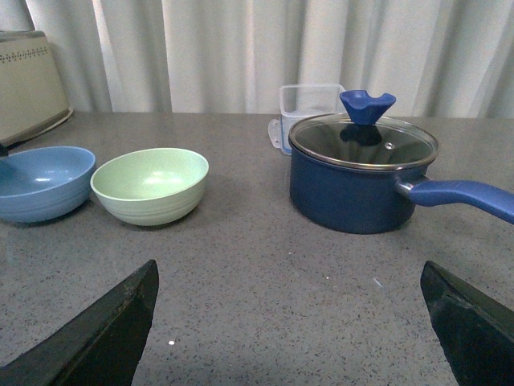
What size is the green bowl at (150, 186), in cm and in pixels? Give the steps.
Real size ≈ 12.4 cm
Edge pixels: (91, 186), (206, 186)
Size in the image = 206 - 91 = 115 px
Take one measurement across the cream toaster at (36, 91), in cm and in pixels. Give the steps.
Real size ≈ 20.2 cm
Edge pixels: (36, 30), (36, 135)
Size in the image = 135 - 30 = 105 px
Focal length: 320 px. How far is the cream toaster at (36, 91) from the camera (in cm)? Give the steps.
Distance from the camera = focal length · real size / size in the image = 320 · 20.2 / 105 = 61.6 cm
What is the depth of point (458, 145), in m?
0.595
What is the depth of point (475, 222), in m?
0.377
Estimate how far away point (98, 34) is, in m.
0.685
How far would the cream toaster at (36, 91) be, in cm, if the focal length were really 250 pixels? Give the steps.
Distance from the camera = focal length · real size / size in the image = 250 · 20.2 / 105 = 48.1 cm
